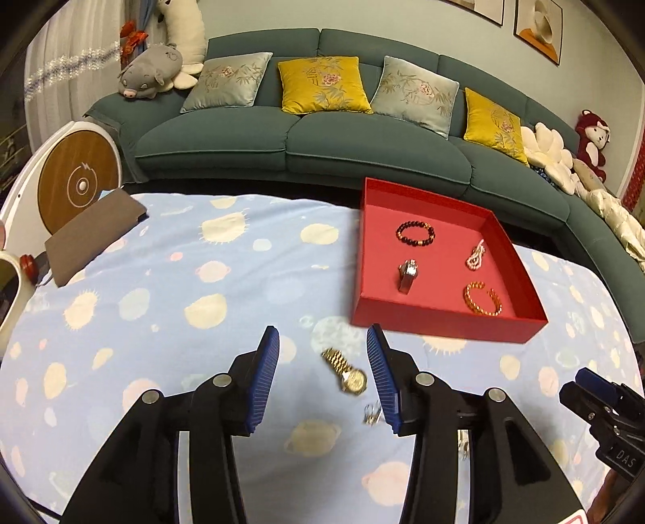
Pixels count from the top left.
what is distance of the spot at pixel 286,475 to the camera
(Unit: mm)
141 mm.
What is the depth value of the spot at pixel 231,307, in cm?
24.4 cm.
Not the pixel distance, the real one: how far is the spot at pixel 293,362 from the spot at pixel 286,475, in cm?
10.2 cm.
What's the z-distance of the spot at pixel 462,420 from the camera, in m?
0.061 m.
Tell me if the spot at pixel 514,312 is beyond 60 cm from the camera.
No.
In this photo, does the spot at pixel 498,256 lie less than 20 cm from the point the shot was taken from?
No.
